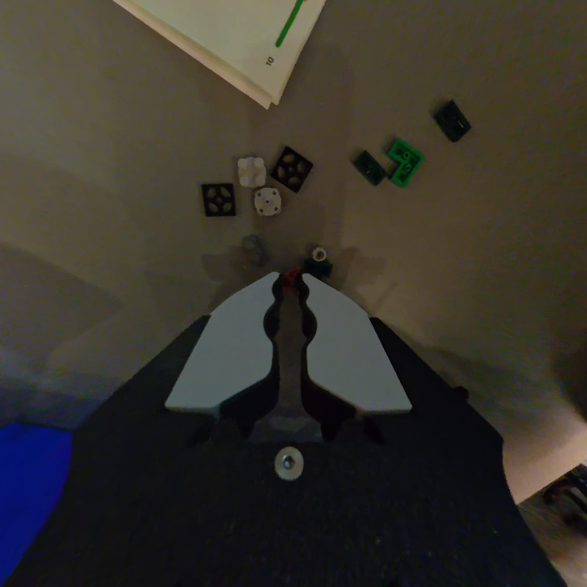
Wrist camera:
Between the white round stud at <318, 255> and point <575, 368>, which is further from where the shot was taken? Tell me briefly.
Point <575, 368> lies farther out.
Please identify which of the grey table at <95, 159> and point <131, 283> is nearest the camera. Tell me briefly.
I'd say the grey table at <95, 159>.
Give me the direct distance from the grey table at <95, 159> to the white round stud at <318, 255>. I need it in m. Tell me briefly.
0.13 m
